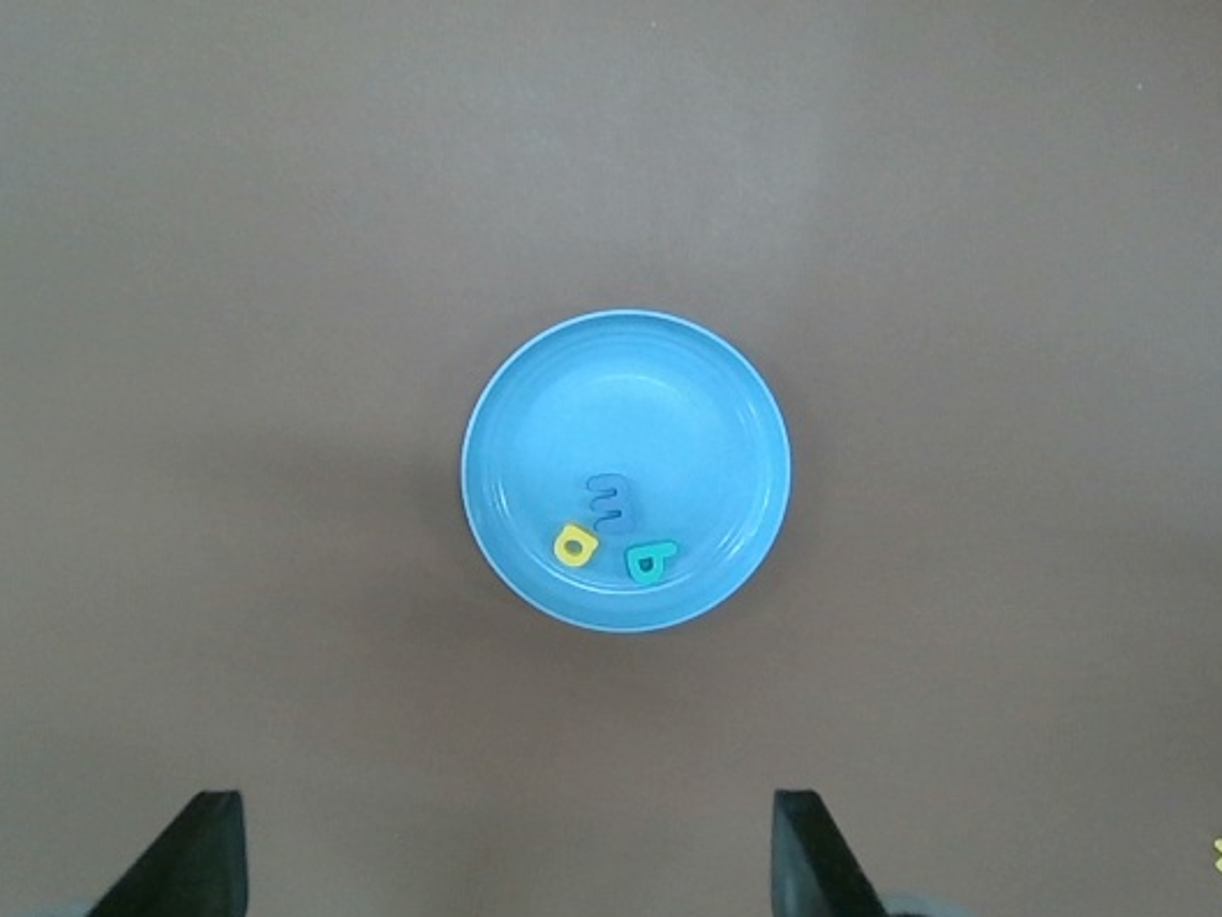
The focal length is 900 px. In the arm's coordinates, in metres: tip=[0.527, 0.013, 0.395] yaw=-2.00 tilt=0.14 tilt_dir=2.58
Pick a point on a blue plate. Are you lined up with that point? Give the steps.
Blue plate: at (608, 382)
Spot straight below the gripper: (563, 428)
Error right in the picture ≈ 0.028 m
Error up in the picture ≈ 0.028 m
Picture right, in the arm's axes = (cos(yaw), sin(yaw)) = (cos(-2.00), sin(-2.00)) = (-0.416, -0.909)
Picture up, in the arm's axes = (-sin(yaw), cos(yaw)) = (0.909, -0.416)
Move = error right · picture right + error up · picture up = 0.028 · (-0.416, -0.909) + 0.028 · (0.909, -0.416) = (0.014, -0.037) m
Target = tip + move = (0.527, 0.013) + (0.014, -0.037) = (0.541, -0.024) m
Distance to move = √(0.014² + (-0.037)²) = 0.040 m
Lined up (within 0.02 m)? 0.040 ≥ 0.02, so no
